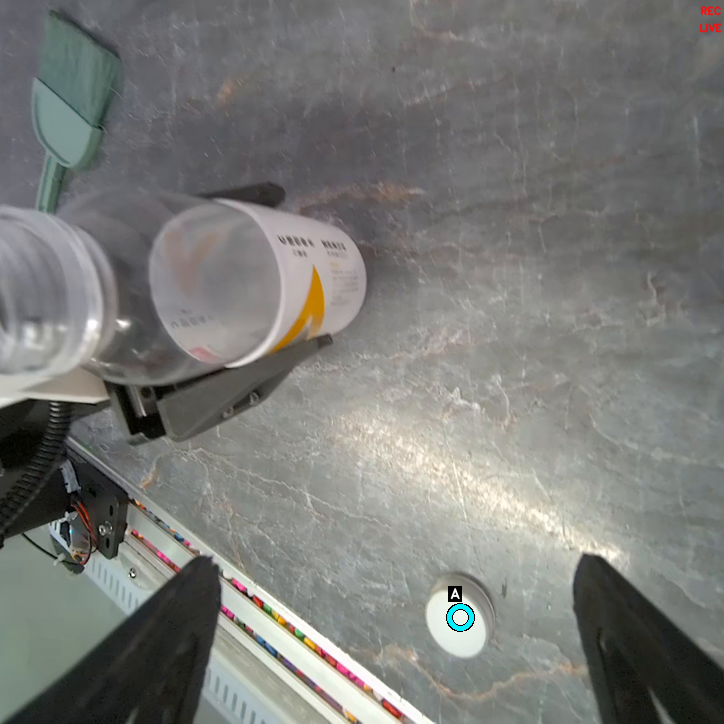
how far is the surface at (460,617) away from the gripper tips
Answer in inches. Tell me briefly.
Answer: About 7 in straight-line.
